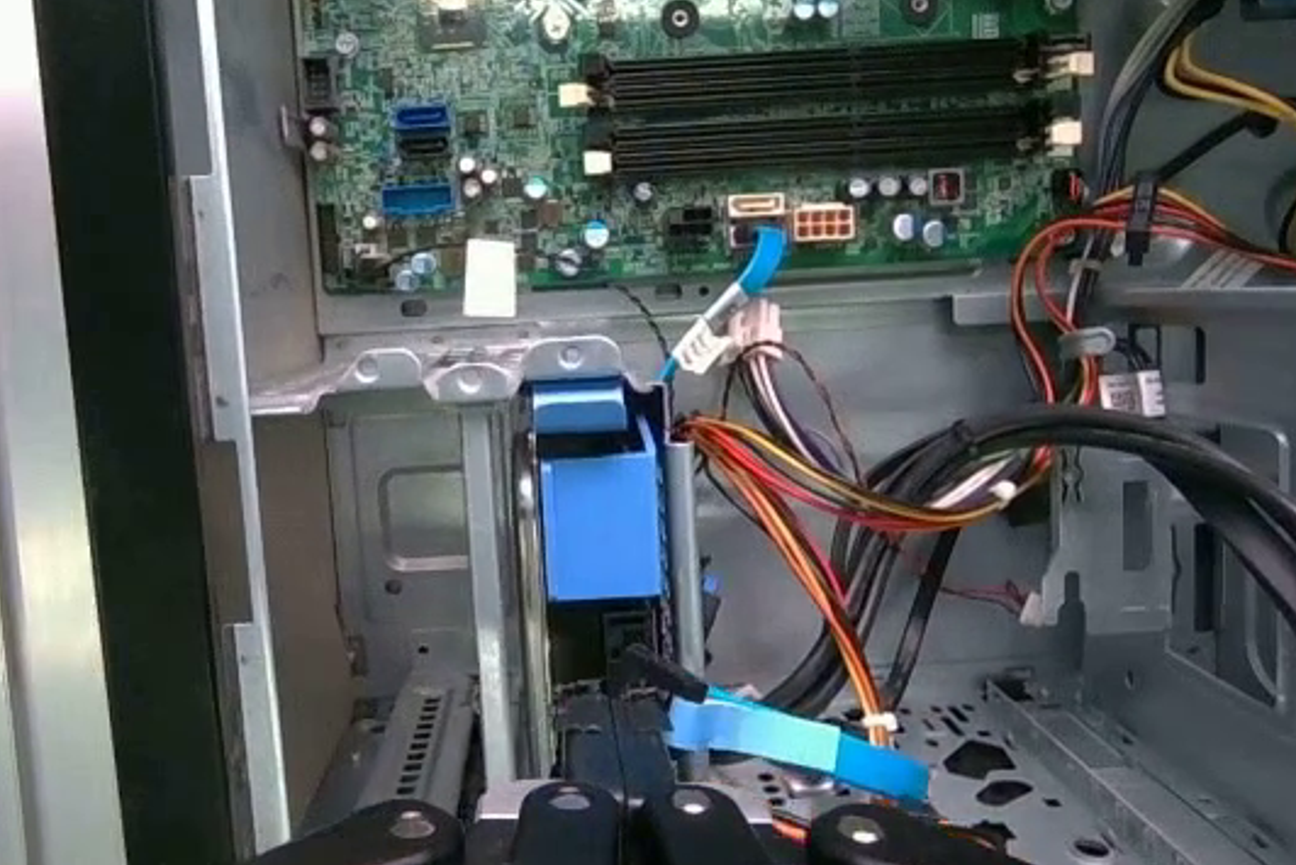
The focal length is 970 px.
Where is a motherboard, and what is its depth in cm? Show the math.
Location: (622, 30)
Edge pixels: (303, 41), (1077, 13)
Apparent span = √((1077 - 303)² + (41 - 13)²) = 775 px
Actual span ≈ 24.9 cm
Distance from the camera = focal length · actual span / apparent span = 970 · 24.9 / 775 = 31.2 cm
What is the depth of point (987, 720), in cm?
32.0
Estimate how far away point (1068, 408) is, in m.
0.259
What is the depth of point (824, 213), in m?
0.303
